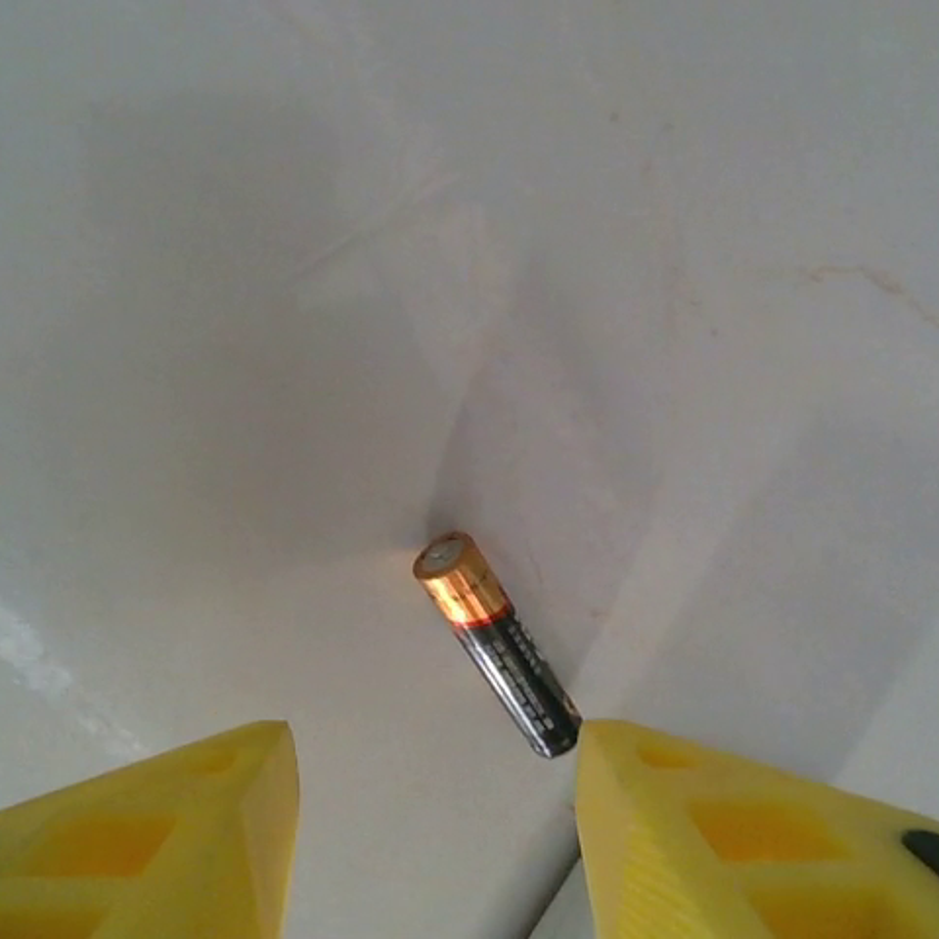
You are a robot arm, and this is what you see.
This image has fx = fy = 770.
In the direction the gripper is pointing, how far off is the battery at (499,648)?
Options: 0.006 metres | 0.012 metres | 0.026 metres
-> 0.026 metres
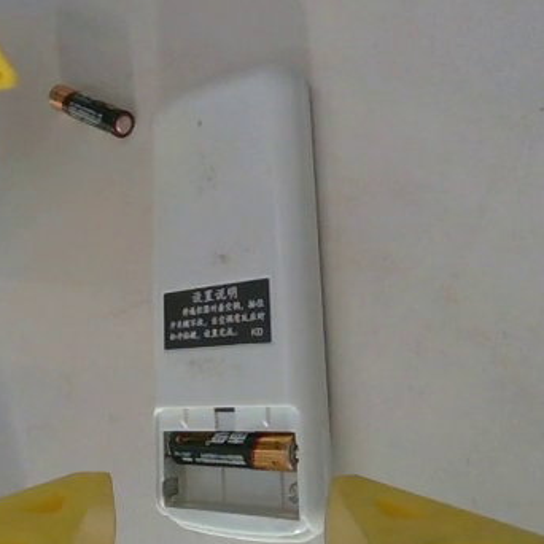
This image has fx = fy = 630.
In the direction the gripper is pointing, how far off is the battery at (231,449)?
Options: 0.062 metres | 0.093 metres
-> 0.062 metres
